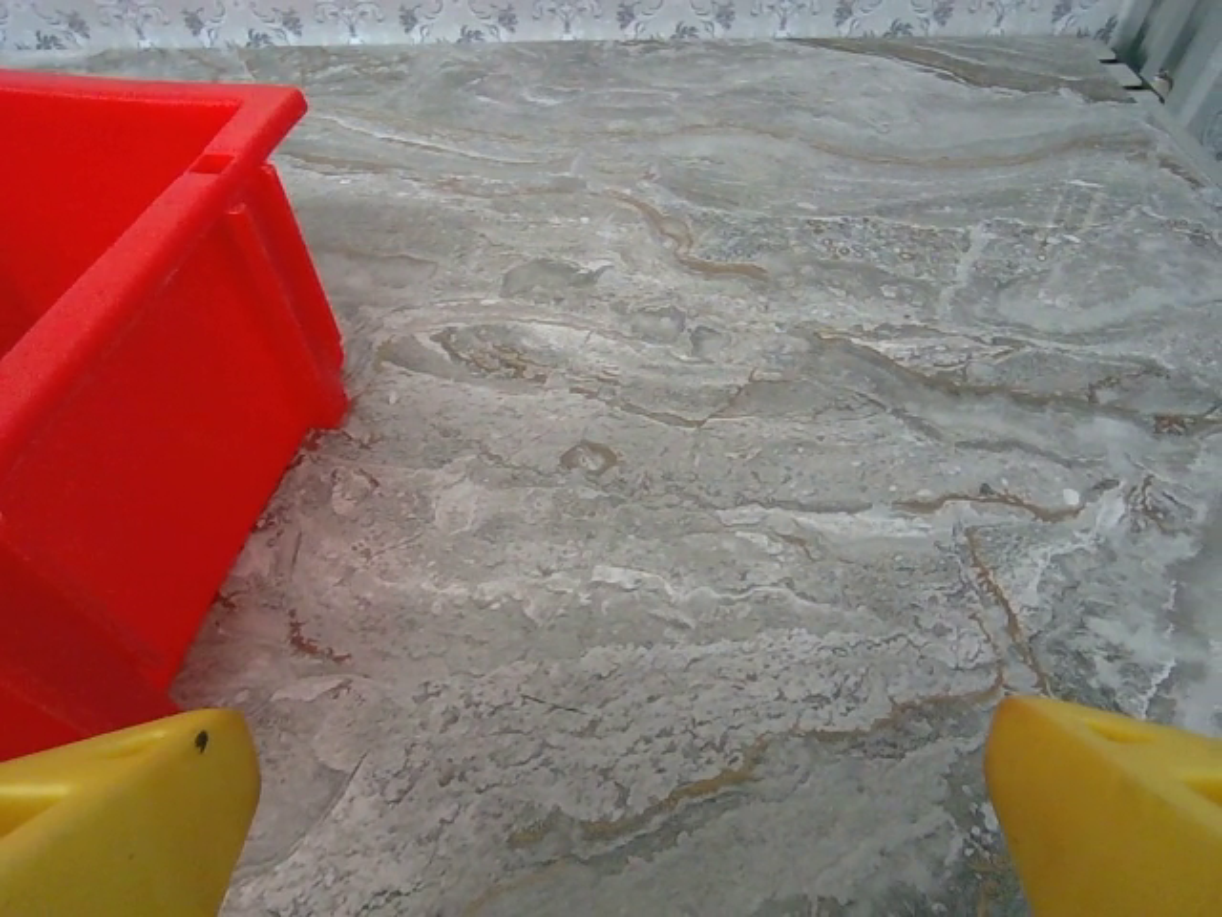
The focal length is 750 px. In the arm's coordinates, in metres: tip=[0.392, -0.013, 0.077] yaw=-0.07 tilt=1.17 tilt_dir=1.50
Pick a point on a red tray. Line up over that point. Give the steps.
Red tray: pixel (172, 358)
Spot straight below the gripper: (625, 863)
Error right in the picture ≈ -0.088 m
Error up in the picture ≈ 0.076 m
Picture right, in the arm's axes = (cos(yaw), sin(yaw)) = (cos(-0.07), sin(-0.07)) = (0.998, -0.070)
Picture up, in the arm's axes = (-sin(yaw), cos(yaw)) = (0.070, 0.998)
Move = error right * picture right + error up * picture up = -0.088 * (0.998, -0.070) + 0.076 * (0.070, 0.998) = (-0.083, 0.082) m
New position = tip + move = (0.392, -0.013) + (-0.083, 0.082) = (0.309, 0.069) m
Distance to move = sqrt((-0.083)^2 + 0.082^2) = 0.117 m
Lined up to begin with (within 0.02 m)? 0.117 >= 0.02, so no
